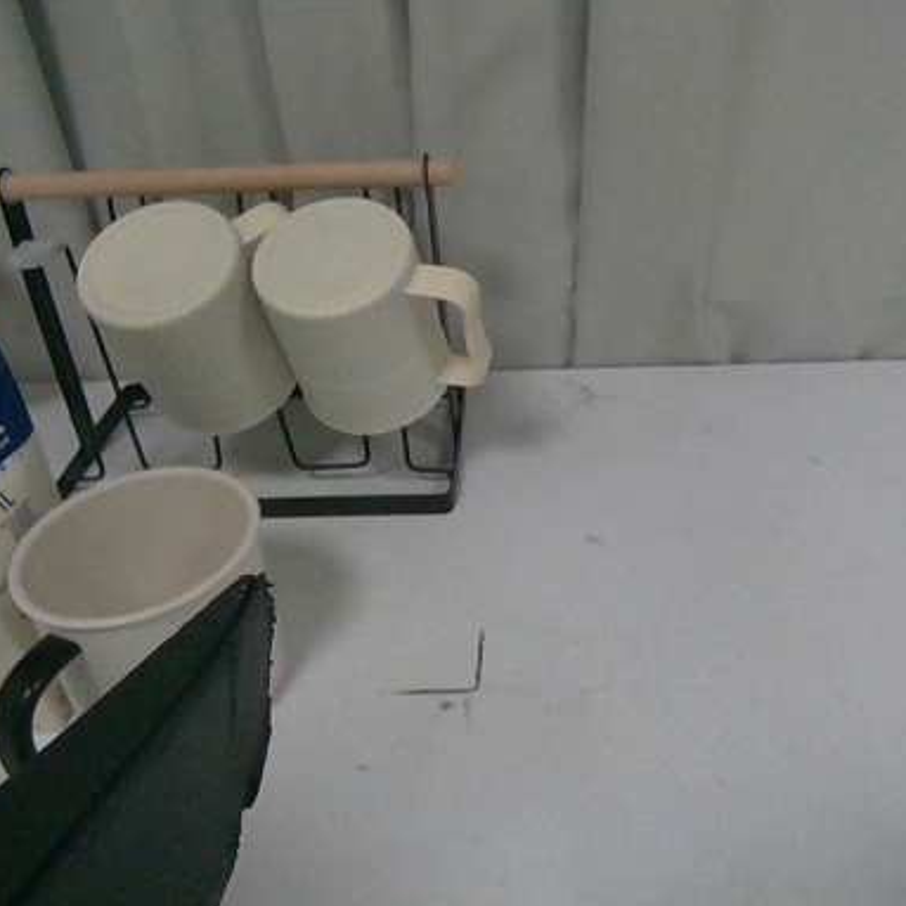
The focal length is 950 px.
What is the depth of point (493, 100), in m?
0.519
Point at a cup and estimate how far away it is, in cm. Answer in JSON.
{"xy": [348, 296], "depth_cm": 41.9}
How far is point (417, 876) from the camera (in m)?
0.342
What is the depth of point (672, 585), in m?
0.467
